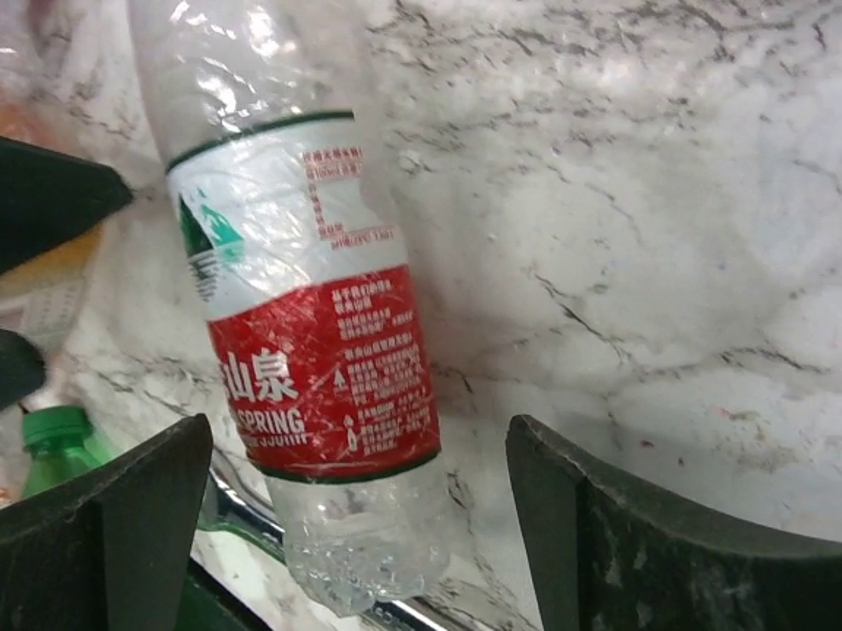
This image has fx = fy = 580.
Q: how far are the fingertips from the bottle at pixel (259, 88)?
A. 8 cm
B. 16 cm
A. 8 cm

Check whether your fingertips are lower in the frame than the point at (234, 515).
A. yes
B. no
B. no

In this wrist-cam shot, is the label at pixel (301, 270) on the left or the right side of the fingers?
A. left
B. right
A. left

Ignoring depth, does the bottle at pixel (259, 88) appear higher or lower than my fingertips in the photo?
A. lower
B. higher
B. higher

